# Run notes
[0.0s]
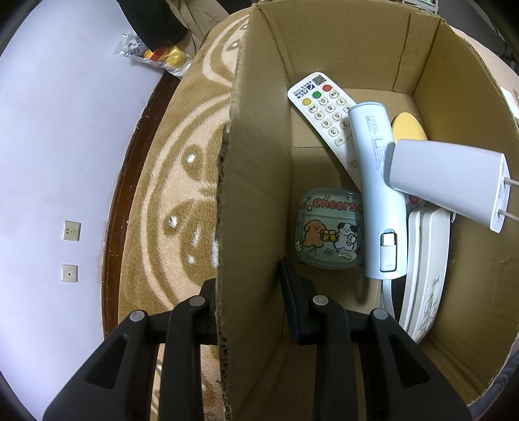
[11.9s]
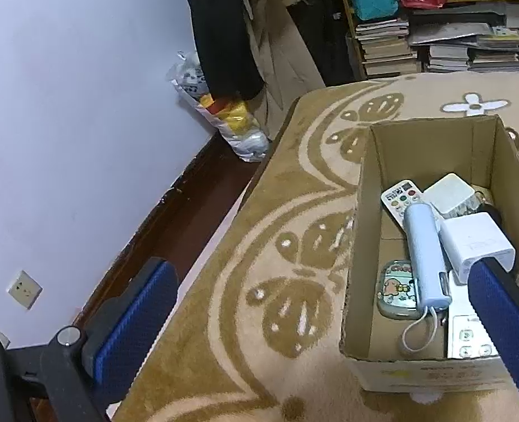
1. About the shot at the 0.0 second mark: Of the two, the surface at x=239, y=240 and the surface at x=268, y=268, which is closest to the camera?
surface at x=239, y=240
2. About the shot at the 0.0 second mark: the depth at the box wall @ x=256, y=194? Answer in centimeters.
8.6
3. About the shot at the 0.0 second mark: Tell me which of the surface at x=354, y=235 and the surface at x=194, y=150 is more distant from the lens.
surface at x=194, y=150
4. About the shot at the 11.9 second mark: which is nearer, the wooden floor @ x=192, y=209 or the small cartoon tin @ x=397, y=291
small cartoon tin
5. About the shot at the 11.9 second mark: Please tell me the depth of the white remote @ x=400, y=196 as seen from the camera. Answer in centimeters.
36.8
